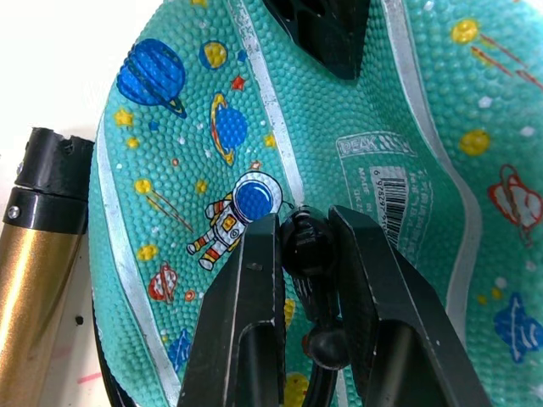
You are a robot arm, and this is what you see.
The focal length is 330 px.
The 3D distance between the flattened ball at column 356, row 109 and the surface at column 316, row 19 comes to 2.9 centimetres.
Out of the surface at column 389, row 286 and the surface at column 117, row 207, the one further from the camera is the surface at column 117, row 207.
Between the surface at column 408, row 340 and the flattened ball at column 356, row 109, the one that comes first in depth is the surface at column 408, row 340.
